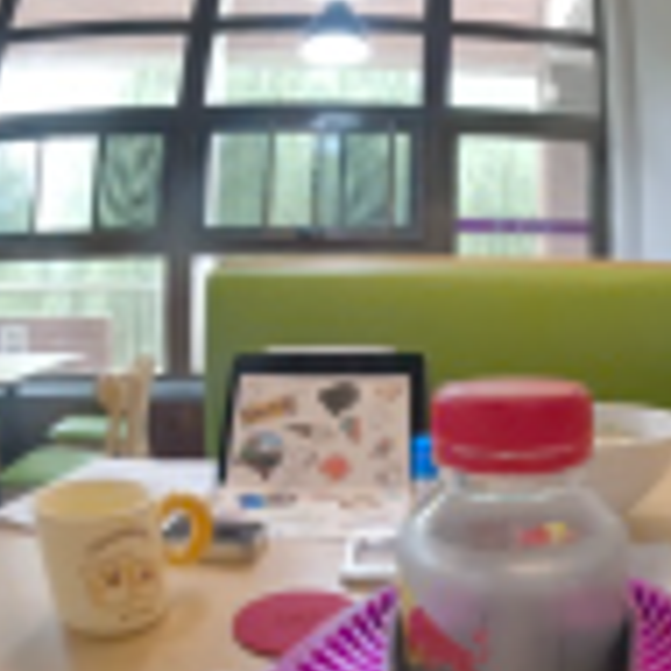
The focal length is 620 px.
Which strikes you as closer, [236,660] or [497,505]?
[497,505]

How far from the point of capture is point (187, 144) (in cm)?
307.7

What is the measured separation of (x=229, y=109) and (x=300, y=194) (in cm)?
60.6

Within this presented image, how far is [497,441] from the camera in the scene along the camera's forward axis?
10.3 centimetres

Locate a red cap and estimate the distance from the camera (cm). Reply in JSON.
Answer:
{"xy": [519, 441], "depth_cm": 10.2}

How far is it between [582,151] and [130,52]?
8.351 ft

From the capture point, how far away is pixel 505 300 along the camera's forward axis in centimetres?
123.4

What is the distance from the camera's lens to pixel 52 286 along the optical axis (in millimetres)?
3116

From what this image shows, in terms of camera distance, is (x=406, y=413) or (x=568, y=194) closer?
(x=406, y=413)

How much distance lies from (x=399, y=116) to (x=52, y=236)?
1965 mm

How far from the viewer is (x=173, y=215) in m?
3.11

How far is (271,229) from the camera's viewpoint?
122.76 inches

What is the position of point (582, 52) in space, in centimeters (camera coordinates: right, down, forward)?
(124.6, -155.8, 290.3)

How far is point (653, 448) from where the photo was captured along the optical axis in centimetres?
41.4

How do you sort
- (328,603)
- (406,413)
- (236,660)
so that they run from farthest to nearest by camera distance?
(406,413), (328,603), (236,660)

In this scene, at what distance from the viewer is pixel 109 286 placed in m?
3.14

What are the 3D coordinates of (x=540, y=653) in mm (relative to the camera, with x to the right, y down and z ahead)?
(33, 57, 95)

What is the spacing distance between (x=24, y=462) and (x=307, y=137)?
2.06 m

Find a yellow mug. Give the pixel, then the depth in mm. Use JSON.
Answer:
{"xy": [102, 554], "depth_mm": 335}

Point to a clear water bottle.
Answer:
[512, 660]
